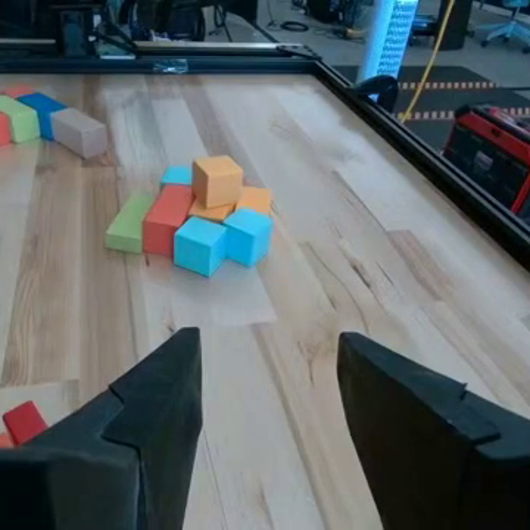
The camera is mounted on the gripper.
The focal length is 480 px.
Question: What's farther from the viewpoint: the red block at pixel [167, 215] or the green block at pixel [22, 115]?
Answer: green block

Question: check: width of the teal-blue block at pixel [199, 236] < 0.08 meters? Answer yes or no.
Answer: yes

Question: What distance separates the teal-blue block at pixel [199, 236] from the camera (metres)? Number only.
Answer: 0.346

